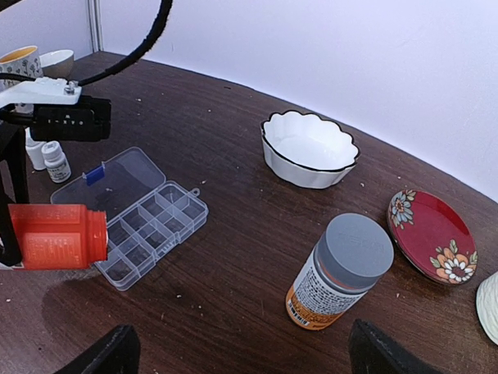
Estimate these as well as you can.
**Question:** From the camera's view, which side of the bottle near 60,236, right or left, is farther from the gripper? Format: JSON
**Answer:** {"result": "left"}

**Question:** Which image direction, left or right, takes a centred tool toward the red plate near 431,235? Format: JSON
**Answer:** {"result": "right"}

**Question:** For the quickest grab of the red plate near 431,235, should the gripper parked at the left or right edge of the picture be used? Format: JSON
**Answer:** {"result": "right"}

